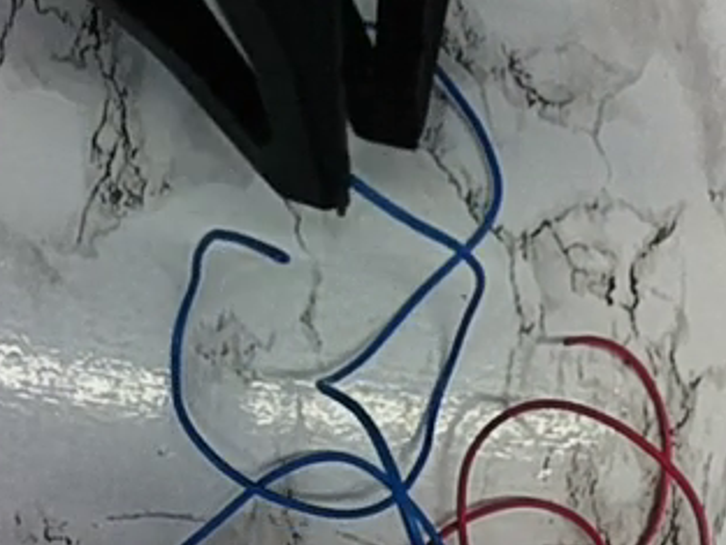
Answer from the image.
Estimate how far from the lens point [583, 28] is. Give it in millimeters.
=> Around 194 millimeters.
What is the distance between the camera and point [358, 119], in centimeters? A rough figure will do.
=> Around 15 centimeters.
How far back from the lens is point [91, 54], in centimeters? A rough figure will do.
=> Around 17 centimeters.
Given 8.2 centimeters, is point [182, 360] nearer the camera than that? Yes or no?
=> No.
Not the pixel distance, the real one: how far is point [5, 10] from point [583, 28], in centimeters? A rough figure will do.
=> Around 14 centimeters.
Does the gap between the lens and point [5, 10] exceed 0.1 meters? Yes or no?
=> Yes.
